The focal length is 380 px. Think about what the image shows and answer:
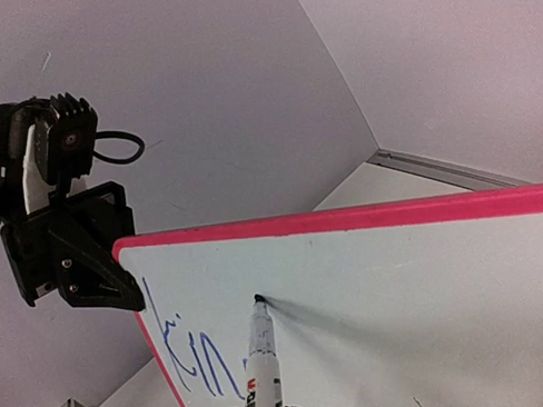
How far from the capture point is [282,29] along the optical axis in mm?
602

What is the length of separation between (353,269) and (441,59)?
0.45 m

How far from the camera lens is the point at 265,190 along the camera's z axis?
2.151ft

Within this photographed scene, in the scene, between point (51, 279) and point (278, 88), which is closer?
point (51, 279)

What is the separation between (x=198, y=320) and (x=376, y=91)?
0.55 m

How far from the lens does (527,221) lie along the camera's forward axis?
0.236 ft

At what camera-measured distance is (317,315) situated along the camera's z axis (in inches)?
4.89

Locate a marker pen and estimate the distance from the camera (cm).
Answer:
[260, 367], 10.4 cm

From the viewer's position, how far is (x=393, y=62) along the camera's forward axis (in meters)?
0.54

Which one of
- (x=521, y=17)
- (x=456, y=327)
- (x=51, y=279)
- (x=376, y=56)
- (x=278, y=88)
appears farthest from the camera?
(x=278, y=88)

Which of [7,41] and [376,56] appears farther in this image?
[376,56]

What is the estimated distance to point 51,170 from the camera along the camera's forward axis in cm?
21.0

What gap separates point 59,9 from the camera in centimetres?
43.8

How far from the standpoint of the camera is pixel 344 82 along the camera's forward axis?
2.227 feet

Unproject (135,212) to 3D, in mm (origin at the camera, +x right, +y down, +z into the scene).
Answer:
(-207, 13, 558)

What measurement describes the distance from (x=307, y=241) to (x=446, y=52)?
0.44 m

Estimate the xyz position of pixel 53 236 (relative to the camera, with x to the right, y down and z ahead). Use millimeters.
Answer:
(-138, 19, 216)

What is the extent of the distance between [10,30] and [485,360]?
0.60m
